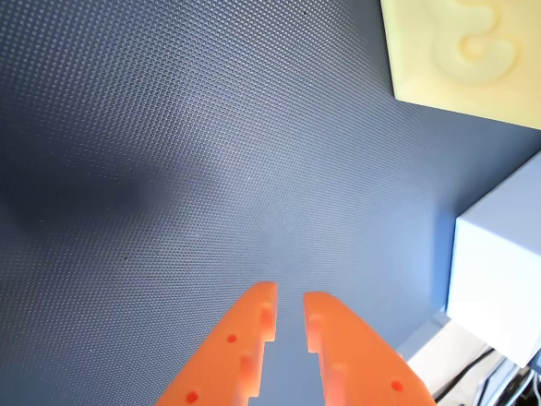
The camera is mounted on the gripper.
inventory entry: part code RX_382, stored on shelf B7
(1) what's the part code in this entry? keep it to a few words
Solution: RX_382
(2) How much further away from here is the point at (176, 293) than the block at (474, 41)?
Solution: 5.0 centimeters
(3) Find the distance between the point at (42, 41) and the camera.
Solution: 12.1 centimeters
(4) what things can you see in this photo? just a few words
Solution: orange gripper fingers, yellow block, white box-like object, dark textured surface, some cables
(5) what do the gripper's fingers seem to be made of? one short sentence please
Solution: they look like they're made of plastic.
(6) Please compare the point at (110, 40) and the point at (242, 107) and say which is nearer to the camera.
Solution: the point at (110, 40)
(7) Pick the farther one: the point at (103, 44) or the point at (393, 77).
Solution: the point at (393, 77)
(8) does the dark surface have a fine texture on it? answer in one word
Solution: yes
